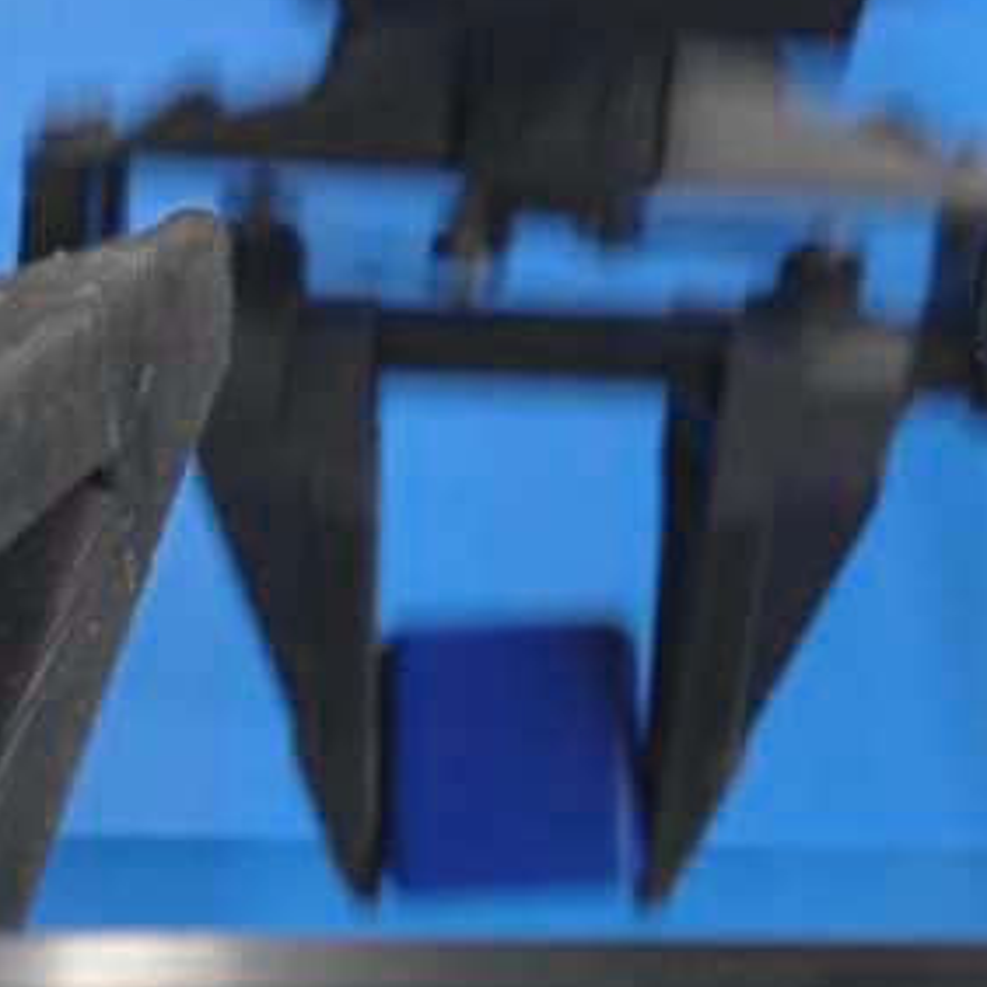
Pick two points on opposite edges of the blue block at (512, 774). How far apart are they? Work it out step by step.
Actual size ≈ 3.3 cm
Opposite edges: (512, 624), (512, 894)
Apparent size = 894 - 624 = 270 px
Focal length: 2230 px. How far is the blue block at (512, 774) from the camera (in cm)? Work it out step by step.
Distance from the camera = focal length · actual size / apparent size = 2230 · 3.3 / 270 = 27.3 cm
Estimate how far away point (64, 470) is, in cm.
13.1
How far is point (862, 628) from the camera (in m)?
0.501
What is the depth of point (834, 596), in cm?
50.7
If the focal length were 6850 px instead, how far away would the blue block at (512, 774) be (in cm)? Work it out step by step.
Distance from the camera = focal length · actual size / apparent size = 6850 · 3.3 / 270 = 83.7 cm
